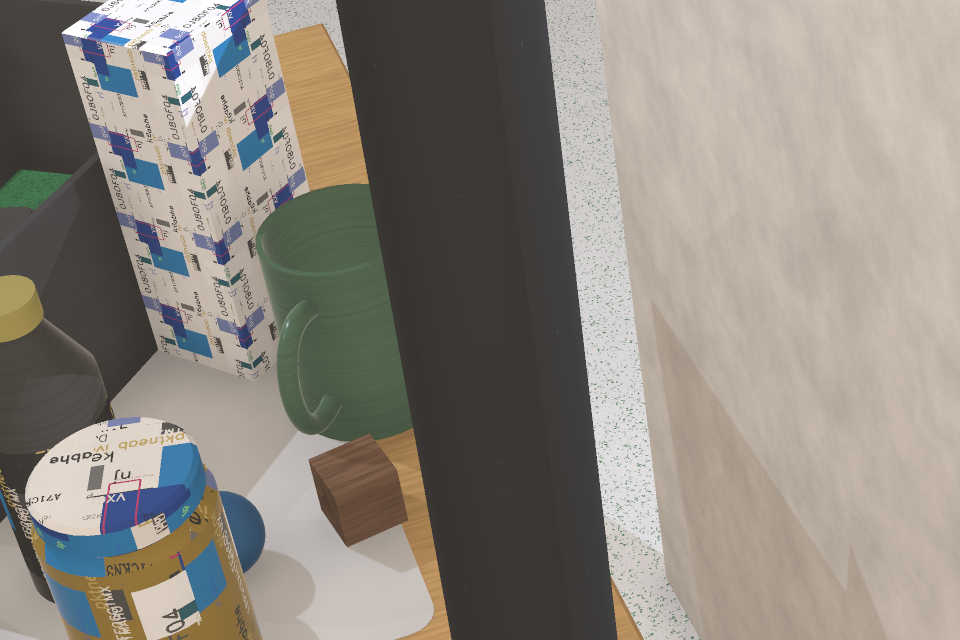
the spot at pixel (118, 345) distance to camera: 100 centimetres
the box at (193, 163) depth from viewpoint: 92 centimetres
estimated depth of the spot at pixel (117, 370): 100 centimetres
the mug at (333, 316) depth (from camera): 90 centimetres
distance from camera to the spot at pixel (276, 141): 96 centimetres
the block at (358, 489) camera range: 87 centimetres
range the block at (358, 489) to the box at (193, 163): 18 centimetres
